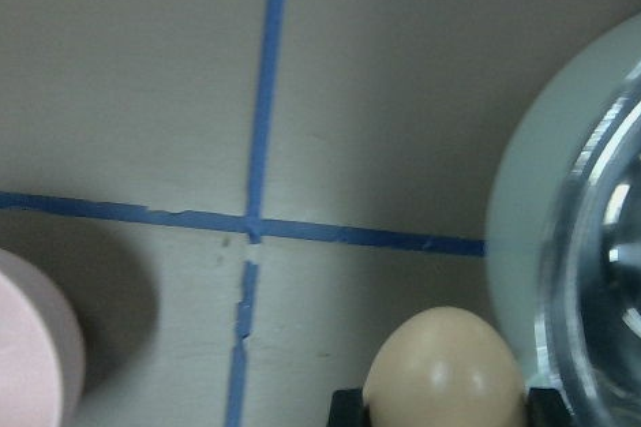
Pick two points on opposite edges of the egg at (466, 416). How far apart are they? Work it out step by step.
Real size ≈ 3.6 cm
Opposite edges: (370, 416), (524, 416)
Size in pixels = 524 - 370 = 154 px
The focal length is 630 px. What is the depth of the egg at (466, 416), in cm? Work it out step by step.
Depth = focal length * real size / size in pixels = 630 * 3.6 / 154 = 14.7 cm
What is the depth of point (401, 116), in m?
0.358
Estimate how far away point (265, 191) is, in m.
0.364
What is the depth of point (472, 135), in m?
0.359
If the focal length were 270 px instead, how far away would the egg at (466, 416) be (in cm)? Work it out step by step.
Depth = focal length * real size / size in pixels = 270 * 3.6 / 154 = 6.3 cm
